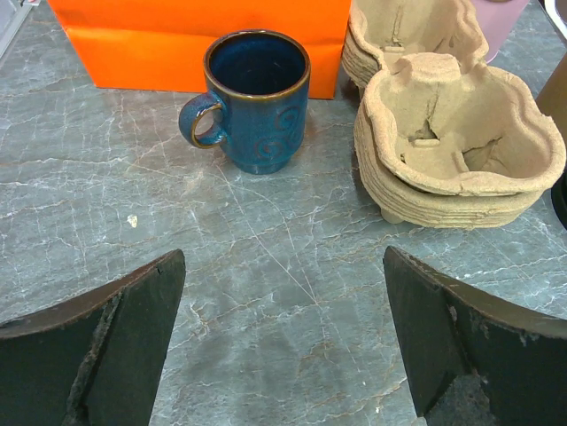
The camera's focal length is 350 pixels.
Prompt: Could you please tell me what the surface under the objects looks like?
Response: It is a grey, stone-look surface with thin, pale veins running through it.

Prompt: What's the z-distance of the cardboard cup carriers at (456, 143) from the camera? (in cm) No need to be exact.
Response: Depth: 24 centimeters.

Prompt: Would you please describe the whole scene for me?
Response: A glossy dark blue mug with a brown rim stands in front of a bright orange item on a grey veined surface. To its right are stacked tan molded-pulp cup carriers, with part of a pinkish-purple object behind them. Two dark gripper fingers reach in from the lower corners.

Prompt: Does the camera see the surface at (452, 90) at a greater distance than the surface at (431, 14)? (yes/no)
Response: no

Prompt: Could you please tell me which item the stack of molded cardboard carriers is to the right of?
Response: The blue mug

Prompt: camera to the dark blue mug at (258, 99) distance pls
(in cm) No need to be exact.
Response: The camera is 19 centimeters from the dark blue mug at (258, 99).

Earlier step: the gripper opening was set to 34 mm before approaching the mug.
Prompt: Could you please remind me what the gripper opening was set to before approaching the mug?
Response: The gripper opening was set to 34 mm.

